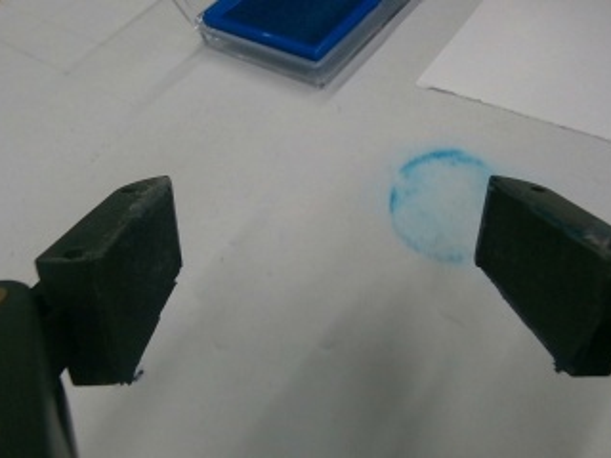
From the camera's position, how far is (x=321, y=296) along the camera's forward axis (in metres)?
0.142

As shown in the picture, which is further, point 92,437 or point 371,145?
point 371,145

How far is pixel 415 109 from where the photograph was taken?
0.588 feet

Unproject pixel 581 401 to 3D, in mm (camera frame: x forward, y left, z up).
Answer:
(110, -74, -47)

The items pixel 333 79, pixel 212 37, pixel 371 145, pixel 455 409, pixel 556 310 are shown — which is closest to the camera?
pixel 556 310

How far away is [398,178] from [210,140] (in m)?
0.090

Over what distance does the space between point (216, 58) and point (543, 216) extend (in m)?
0.199

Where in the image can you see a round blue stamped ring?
(436,203)

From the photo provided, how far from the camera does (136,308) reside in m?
0.081

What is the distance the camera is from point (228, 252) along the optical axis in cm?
15.9

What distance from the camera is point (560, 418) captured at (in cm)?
10.9

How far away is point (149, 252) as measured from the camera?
3.49 inches

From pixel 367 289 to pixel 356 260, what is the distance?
0.012 m

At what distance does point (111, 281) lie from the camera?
0.237ft

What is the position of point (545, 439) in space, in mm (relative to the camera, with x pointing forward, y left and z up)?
(107, -63, -55)

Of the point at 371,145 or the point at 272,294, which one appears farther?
the point at 371,145

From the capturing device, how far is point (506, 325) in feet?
0.409

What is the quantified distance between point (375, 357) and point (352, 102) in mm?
116
